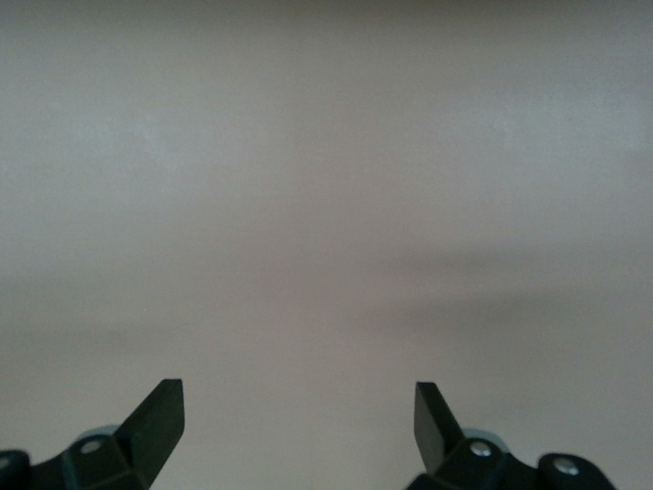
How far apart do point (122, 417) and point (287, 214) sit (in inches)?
15.65

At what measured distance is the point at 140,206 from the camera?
0.55 meters

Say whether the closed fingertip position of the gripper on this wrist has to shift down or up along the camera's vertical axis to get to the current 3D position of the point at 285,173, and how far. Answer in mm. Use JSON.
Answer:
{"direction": "up", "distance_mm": 161}

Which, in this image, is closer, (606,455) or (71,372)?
(71,372)

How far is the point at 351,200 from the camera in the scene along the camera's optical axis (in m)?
0.55

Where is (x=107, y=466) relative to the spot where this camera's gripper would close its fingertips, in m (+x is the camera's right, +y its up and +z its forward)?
(-0.045, 0.004, -0.065)

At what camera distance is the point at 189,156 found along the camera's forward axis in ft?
1.76

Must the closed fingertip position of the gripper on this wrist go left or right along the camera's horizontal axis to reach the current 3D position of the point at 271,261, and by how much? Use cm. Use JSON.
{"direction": "left", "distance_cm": 7.1}

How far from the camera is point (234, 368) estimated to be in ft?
1.92

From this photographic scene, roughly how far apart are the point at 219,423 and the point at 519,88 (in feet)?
2.13

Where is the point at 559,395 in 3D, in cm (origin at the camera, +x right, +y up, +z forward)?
(35.8, -23.1, 60.8)

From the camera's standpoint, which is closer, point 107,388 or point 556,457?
point 556,457

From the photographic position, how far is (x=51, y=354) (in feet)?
1.88

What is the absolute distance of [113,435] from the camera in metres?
0.11

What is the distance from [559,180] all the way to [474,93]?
17.3cm

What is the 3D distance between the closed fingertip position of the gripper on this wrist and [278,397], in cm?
46.8

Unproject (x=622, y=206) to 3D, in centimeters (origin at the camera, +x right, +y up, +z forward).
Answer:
(42.4, 5.8, 56.4)

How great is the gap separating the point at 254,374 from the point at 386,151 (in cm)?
37.6

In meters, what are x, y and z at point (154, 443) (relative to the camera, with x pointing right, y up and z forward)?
(-0.056, -0.063, 0.125)

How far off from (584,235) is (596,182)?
0.08 metres

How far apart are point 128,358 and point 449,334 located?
47.8cm

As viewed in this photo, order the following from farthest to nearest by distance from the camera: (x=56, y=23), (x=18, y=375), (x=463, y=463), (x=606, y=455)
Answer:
(x=606, y=455)
(x=18, y=375)
(x=56, y=23)
(x=463, y=463)

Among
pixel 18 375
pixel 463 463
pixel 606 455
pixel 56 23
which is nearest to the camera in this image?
pixel 463 463

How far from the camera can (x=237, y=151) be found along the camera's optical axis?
0.54 metres

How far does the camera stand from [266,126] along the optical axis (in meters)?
0.53

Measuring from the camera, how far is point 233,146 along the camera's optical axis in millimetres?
536
